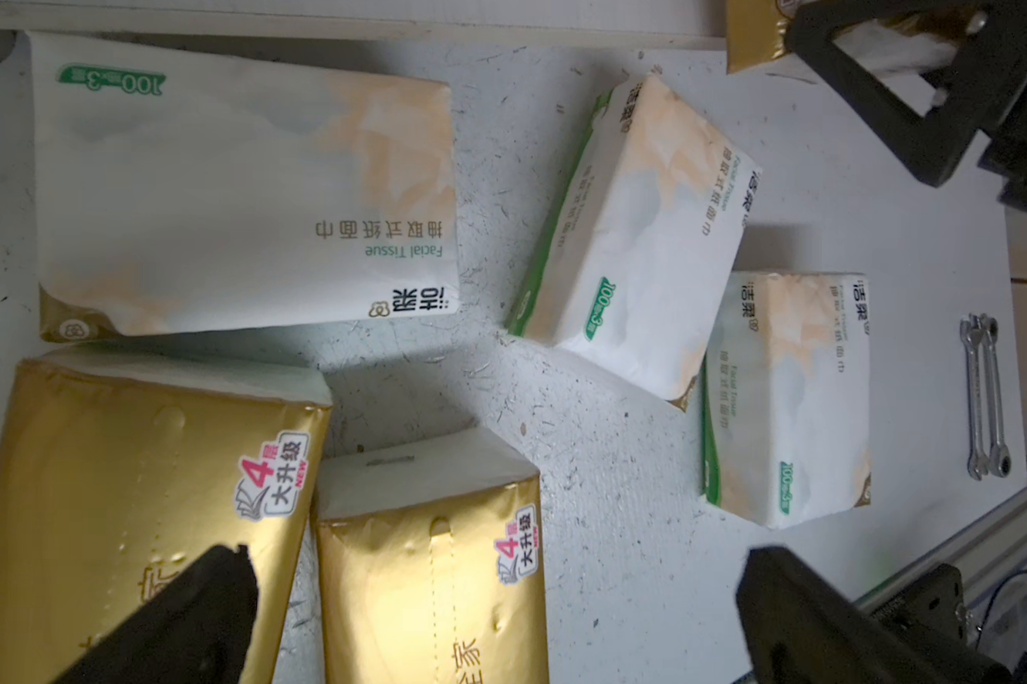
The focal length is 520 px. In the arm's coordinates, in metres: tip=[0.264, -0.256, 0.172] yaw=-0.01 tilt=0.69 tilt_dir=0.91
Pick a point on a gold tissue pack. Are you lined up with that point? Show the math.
Gold tissue pack: pixel (427, 510)
Where the gripper would land if lowered straight down: (344, 418)
Error right in the picture ≈ 0.016 m
Error up in the picture ≈ -0.020 m
Picture right, in the arm's axes = (cos(yaw), sin(yaw)) = (cos(-0.01), sin(-0.01)) = (1.000, -0.010)
Picture up, in the arm's axes = (-sin(yaw), cos(yaw)) = (0.010, 1.000)
Move = error right × picture right + error up × picture up = 0.016 × (1.000, -0.010) + (-0.020) × (0.010, 1.000) = (0.016, -0.020) m
Goal = tip + move = (0.264, -0.256) + (0.016, -0.020) = (0.280, -0.276) m
Length of the move = √(0.016² + (-0.020)²) = 0.026 m
Lined up (within 0.02 m)? 0.026 ≥ 0.02, so no
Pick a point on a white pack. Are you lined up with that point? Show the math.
White pack: pixel (247, 190)
Where the gripper would land if lowered straight down: (344, 418)
Error right in the picture ≈ -0.043 m
Error up in the picture ≈ 0.084 m
Picture right, in the arm's axes = (cos(yaw), sin(yaw)) = (cos(-0.01), sin(-0.01)) = (1.000, -0.010)
Picture up, in the arm's axes = (-sin(yaw), cos(yaw)) = (0.010, 1.000)
Move = error right × picture right + error up × picture up = -0.043 × (1.000, -0.010) + 0.084 × (0.010, 1.000) = (-0.042, 0.084) m
Goal = tip + move = (0.264, -0.256) + (-0.042, 0.084) = (0.222, -0.172) m
Length of the move = √((-0.042)² + 0.084²) = 0.094 m
Lined up (within 0.02 m)? 0.094 ≥ 0.02, so no
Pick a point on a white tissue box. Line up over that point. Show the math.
White tissue box: pixel (787, 369)
Where the gripper would land if lowered straight down: (344, 418)
Error right in the picture ≈ 0.226 m
Error up in the picture ≈ 0.016 m
Picture right, in the arm's axes = (cos(yaw), sin(yaw)) = (cos(-0.01), sin(-0.01)) = (1.000, -0.010)
Picture up, in the arm's axes = (-sin(yaw), cos(yaw)) = (0.010, 1.000)
Move = error right × picture right + error up × picture up = 0.226 × (1.000, -0.010) + 0.016 × (0.010, 1.000) = (0.226, 0.014) m
Goal = tip + move = (0.264, -0.256) + (0.226, 0.014) = (0.490, -0.242) m
Length of the move = √(0.226² + 0.014²) = 0.226 m
Lined up to begin with (within 0.02 m)? 0.226 ≥ 0.02, so no
